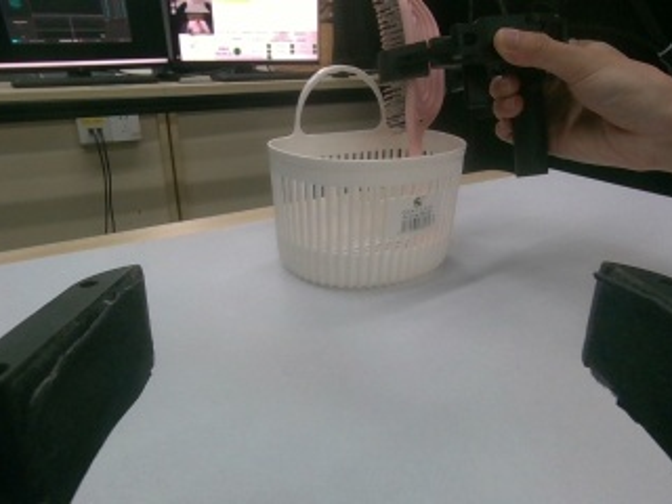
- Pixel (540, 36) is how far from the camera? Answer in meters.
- That's 0.304 m.
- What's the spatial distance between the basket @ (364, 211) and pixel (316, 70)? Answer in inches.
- 68.7 in
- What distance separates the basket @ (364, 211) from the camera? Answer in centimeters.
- I'd estimate 32.1 cm.
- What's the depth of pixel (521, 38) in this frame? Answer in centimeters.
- It's roughly 30.2 cm from the lens.
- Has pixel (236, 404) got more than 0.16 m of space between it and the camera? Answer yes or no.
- yes
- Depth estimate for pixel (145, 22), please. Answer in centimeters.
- 156.0 cm or so.
